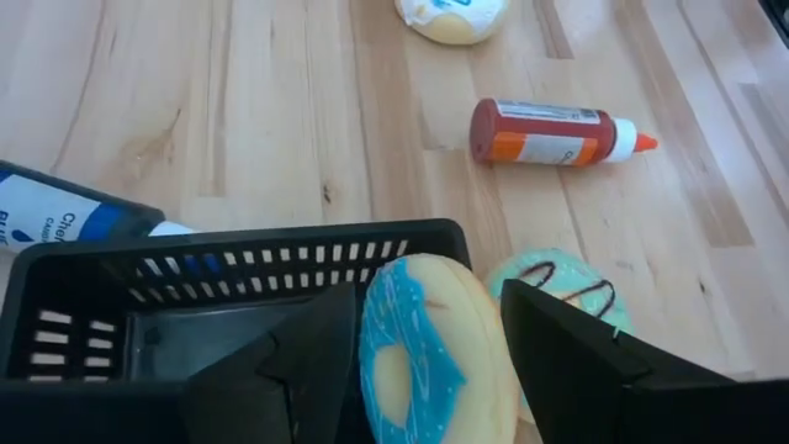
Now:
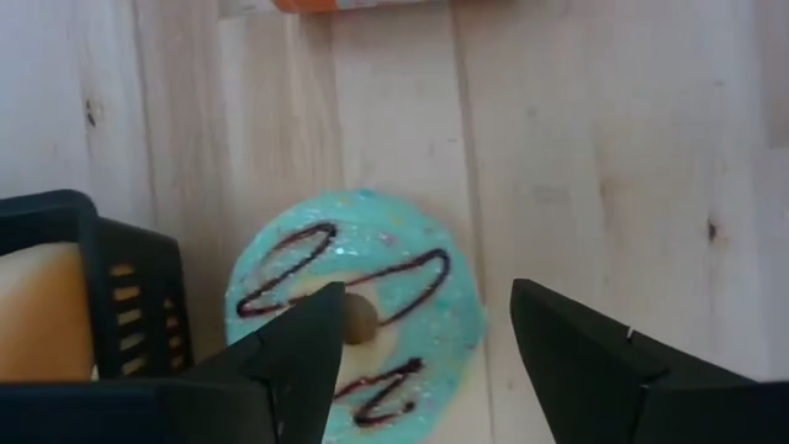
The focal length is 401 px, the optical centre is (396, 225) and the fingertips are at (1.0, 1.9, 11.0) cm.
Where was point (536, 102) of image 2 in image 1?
[609, 220]
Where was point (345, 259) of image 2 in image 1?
[563, 283]
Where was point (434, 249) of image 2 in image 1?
[605, 279]
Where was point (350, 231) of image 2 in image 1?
[562, 267]
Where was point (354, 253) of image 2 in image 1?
[567, 279]
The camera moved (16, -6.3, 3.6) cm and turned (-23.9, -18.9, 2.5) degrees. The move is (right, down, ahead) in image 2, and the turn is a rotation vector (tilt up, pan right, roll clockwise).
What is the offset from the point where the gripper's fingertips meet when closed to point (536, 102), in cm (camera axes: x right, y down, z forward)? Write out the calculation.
Match in image 1: (609, 220)
Lens distortion: small
Corrected for the turn = (609, 220) rotated by (23.9, 18.9, -2.5) degrees = (868, -10)
Shift in x = 868 - 536 = 332 px
Pixels from centre = 868 - 396 = 472 px
Depth = (focal length * move right - pixels from centre * move ahead) / shift = (401 * 16 - 472 * 3.6) / 332 = (6416 - 1699.2) / 332 = 4716.8 / 332 = 14.2 cm
Right of the camera = (x - centre x) * depth / focal length = (536 - 396) * 14.2 / 401 = 5.0 cm
Down from the camera = (y - centre y) * depth / focal length = (102 - 225) * 14.2 / 401 = -4.4 cm
From the fingertips = (right, down, depth) - fingertips = (5.0, -4.4, 14.2) - (1.0, 1.9, 11.0) = (4.0, -6.3, 3.2) cm
Between the fingers? no
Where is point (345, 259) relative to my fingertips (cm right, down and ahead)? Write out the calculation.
Match in image 1: (563, 283)
Lens distortion: small
Corrected for the turn = (563, 283) rotated by (23.9, 18.9, -2.5) degrees = (762, 91)
Shift in x = 762 - 345 = 417 px
Pixels from centre = 762 - 396 = 366 px
Depth = (focal length * move right - pixels from centre * move ahead) / shift = (401 * 16 - 366 * 3.6) / 417 = (6416 - 1317.6) / 417 = 5098.4 / 417 = 12.2 cm
Right of the camera = (x - centre x) * depth / focal length = (345 - 396) * 12.2 / 401 = -1.6 cm
Down from the camera = (y - centre y) * depth / focal length = (259 - 225) * 12.2 / 401 = 1.0 cm
From the fingertips = (right, down, depth) - fingertips = (-1.6, 1.0, 12.2) - (1.0, 1.9, 11.0) = (-2.6, -0.9, 1.2) cm
Between the fingers? maybe
